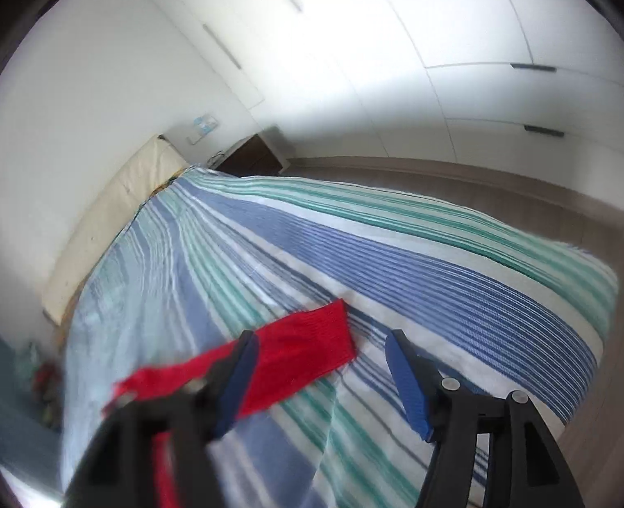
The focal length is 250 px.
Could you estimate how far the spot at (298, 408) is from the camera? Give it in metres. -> 0.204 metres.
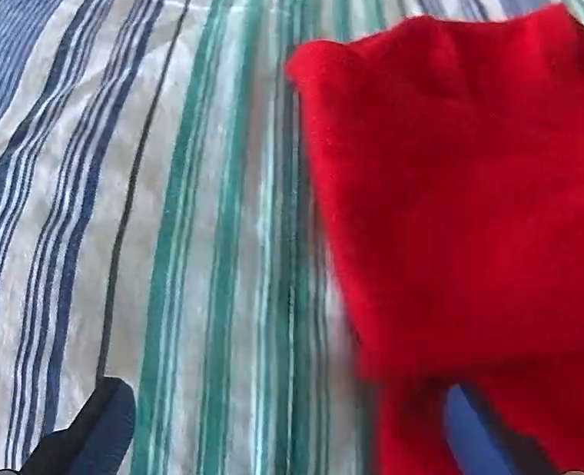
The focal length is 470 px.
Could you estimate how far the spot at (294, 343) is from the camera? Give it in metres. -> 0.146 metres.
